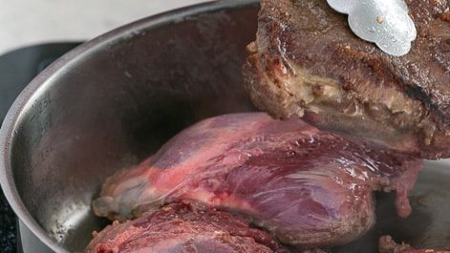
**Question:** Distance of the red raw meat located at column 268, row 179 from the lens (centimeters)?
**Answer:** That's 81.1 cm.

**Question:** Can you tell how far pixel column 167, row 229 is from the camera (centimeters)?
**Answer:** 75.9 cm, roughly.

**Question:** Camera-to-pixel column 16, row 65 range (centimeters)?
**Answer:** Roughly 91.8 cm from the viewpoint.

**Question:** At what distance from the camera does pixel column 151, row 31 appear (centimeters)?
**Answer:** It's about 84.7 cm away.

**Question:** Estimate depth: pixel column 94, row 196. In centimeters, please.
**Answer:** I'd estimate 84.7 cm.

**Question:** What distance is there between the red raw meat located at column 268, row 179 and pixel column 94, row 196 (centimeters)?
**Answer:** Somewhere around 9.0 cm.

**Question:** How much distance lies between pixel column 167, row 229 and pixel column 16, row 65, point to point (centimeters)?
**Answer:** 19.4 cm or so.

